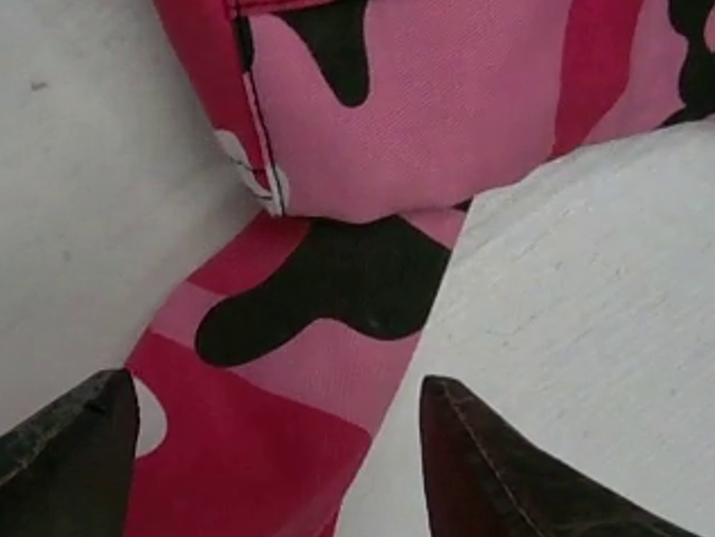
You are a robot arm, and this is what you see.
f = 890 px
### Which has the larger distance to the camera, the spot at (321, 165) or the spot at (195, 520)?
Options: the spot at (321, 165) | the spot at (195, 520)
the spot at (195, 520)

